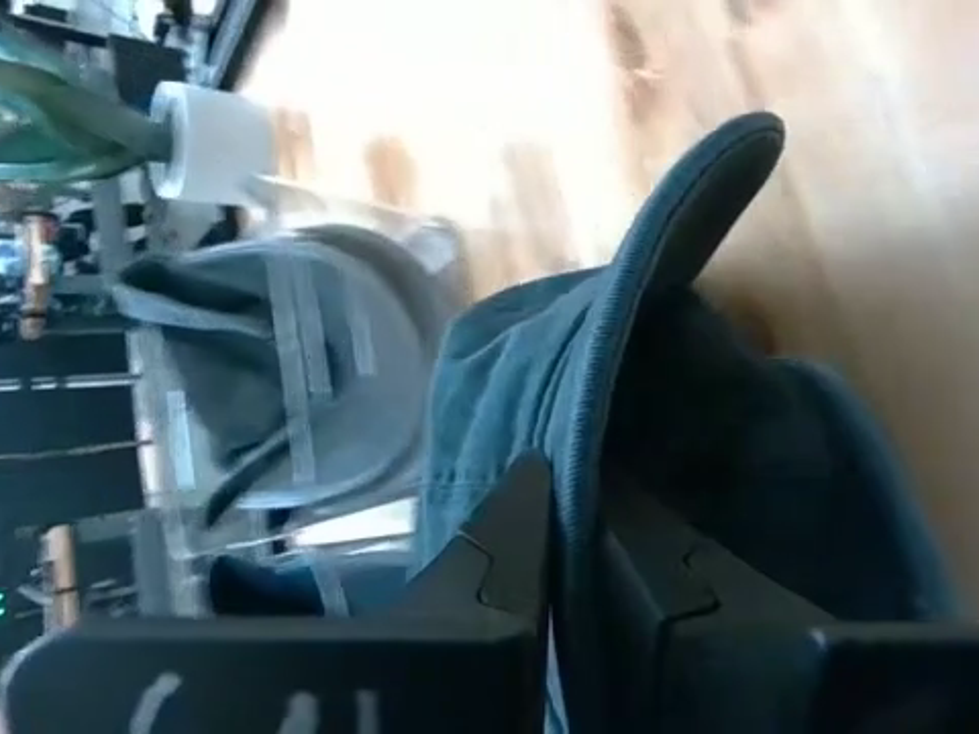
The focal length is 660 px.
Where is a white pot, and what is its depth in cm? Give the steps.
Location: (221, 125)
Edges: (213, 90), (213, 202)
Apparent span = 202 − 90 = 112 px
Real span ≈ 9.3 cm
Distance from the camera = focal length × real span ÷ apparent span = 660 × 9.3 ÷ 112 = 54.8 cm
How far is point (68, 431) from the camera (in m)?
3.727
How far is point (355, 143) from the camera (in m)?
0.471
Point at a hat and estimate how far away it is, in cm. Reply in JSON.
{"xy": [600, 376], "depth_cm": 8.8}
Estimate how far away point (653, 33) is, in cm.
26.5
